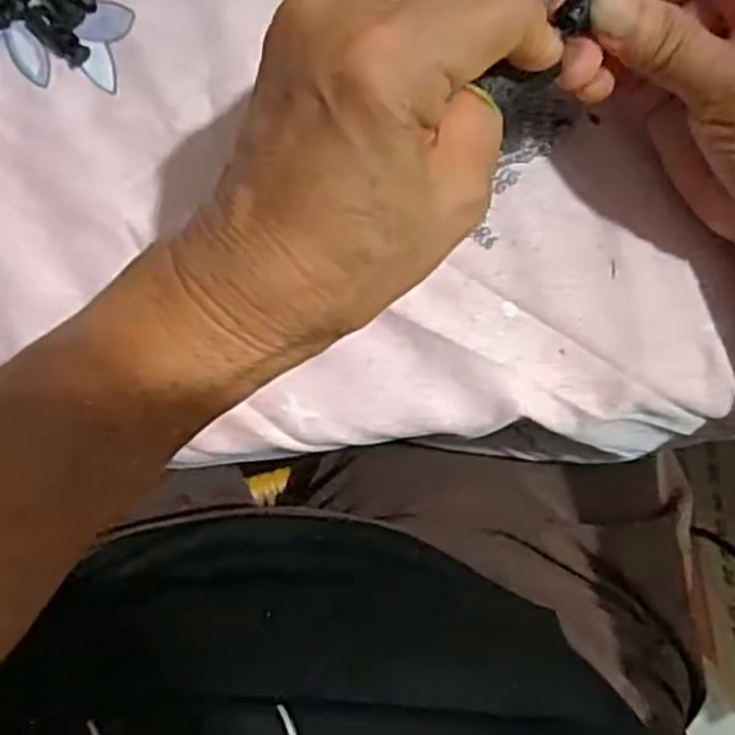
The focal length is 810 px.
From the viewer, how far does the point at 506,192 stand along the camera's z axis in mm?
312

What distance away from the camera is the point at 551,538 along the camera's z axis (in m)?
0.422

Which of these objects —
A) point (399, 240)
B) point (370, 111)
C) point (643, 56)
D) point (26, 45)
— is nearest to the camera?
point (370, 111)

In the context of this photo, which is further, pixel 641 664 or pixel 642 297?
pixel 641 664

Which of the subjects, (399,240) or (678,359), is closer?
(399,240)

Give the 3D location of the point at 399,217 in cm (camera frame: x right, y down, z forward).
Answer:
(0.8, -3.9, 20.8)

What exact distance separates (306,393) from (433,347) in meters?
0.052

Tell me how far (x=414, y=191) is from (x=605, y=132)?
0.137 metres

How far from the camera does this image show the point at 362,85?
187 millimetres

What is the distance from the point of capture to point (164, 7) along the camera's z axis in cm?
31.2

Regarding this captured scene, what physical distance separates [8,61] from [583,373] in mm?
251

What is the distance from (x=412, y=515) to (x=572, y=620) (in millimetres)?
96

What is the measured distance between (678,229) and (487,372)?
9.4 centimetres

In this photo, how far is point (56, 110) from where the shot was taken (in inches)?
12.34

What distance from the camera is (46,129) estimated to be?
1.031 feet

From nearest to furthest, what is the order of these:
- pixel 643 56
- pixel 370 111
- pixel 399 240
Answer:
1. pixel 370 111
2. pixel 399 240
3. pixel 643 56

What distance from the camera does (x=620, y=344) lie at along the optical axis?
1.025ft

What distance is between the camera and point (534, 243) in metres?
0.313

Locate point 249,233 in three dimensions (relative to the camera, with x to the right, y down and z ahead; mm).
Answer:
(-30, -35, 212)

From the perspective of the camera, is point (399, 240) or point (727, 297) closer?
point (399, 240)

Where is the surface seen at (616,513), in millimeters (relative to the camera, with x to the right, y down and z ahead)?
(132, 76, 428)

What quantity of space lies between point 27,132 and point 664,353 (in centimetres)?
26.0

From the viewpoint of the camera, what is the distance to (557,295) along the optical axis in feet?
1.030
